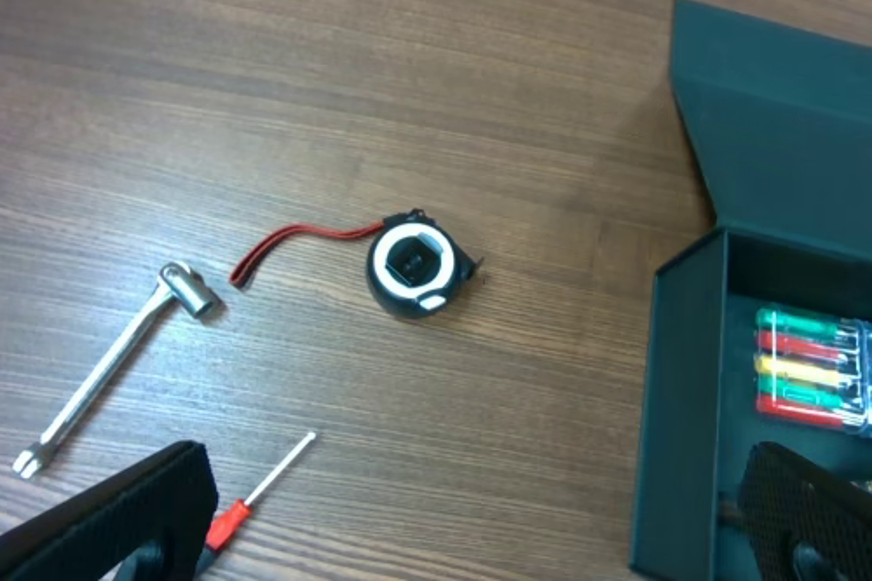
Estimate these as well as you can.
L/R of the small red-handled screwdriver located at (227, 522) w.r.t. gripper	Left.
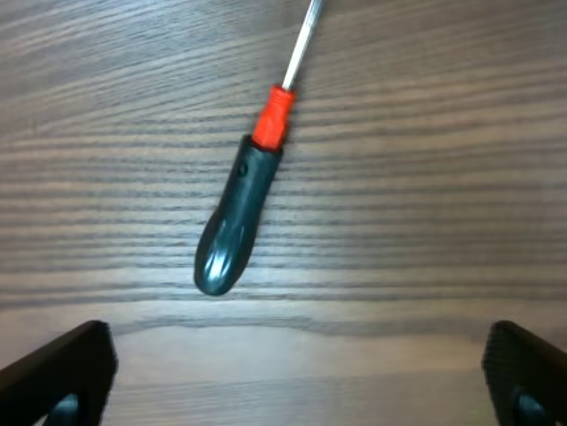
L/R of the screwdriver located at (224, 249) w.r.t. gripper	Left.
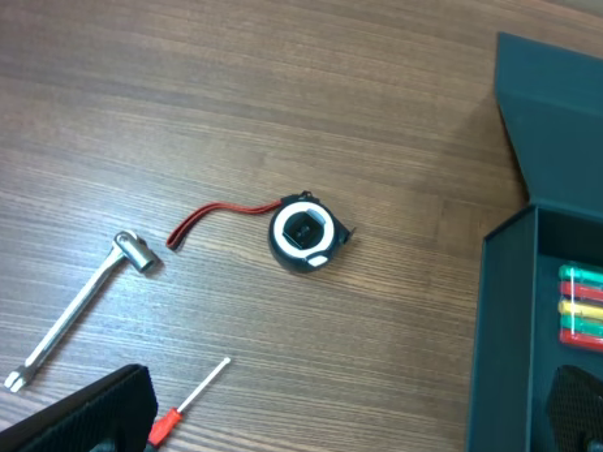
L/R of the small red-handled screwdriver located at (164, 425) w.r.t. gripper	Left.
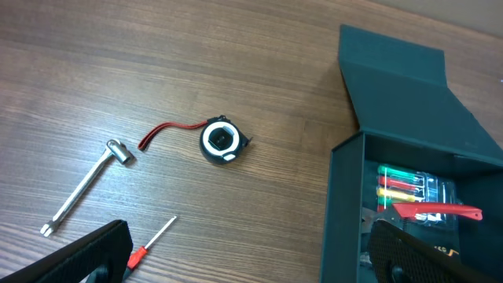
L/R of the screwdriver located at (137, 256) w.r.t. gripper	Left.
